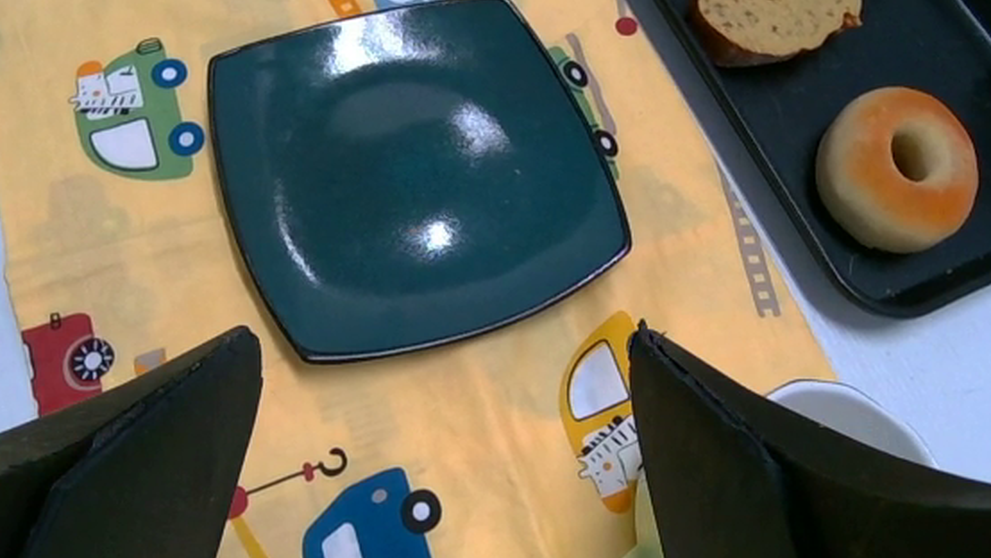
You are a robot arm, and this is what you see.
### If the black tray @ [948, 11] were dragged vertically to the bottom of the photo, would the bottom-left quarter contain it?
No

### If the camera panned right, would the donut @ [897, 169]'s distance from the centre of the view grow?
No

### Scanning this image left to right, as in English, would you reach the donut before or after the centre?
After

### Suppose a gap were cut just big enough for the donut to drop through. Could the plate @ [415, 181] be dropped through it?
No

